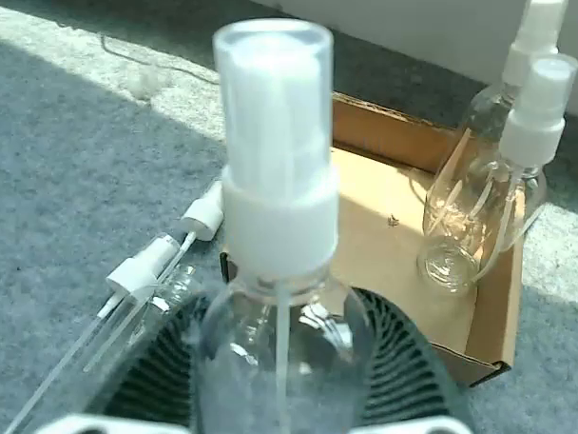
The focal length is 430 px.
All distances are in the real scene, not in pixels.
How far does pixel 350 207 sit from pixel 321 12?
22.8 centimetres

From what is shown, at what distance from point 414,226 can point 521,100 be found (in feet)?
0.43

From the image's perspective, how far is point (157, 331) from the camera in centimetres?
9.4

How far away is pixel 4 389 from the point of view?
0.719 feet

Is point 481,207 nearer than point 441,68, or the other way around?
point 481,207

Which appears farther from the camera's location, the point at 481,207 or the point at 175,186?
the point at 175,186

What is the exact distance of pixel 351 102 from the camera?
1.003 feet

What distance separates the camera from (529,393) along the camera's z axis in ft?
0.76

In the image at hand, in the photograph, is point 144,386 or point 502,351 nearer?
point 144,386

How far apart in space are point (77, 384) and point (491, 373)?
0.21m

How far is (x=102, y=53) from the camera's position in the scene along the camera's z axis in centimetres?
38.1

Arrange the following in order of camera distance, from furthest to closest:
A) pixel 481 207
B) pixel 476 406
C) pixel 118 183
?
pixel 118 183, pixel 481 207, pixel 476 406

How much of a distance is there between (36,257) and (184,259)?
8.7 centimetres

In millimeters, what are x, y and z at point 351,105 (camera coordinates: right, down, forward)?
(45, -80, 305)

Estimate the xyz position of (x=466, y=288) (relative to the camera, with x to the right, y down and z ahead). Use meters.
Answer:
(0.111, 0.045, 0.265)

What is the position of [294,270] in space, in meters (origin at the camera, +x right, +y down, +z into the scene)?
(0.001, 0.011, 0.088)

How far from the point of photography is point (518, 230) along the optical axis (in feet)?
0.71

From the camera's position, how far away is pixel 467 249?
0.920ft

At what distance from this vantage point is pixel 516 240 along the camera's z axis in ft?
0.72

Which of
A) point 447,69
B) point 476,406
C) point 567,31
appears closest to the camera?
point 476,406

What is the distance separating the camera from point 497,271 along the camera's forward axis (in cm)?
24.7

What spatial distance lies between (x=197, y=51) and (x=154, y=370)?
1.173 ft

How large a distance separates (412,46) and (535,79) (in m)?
0.26
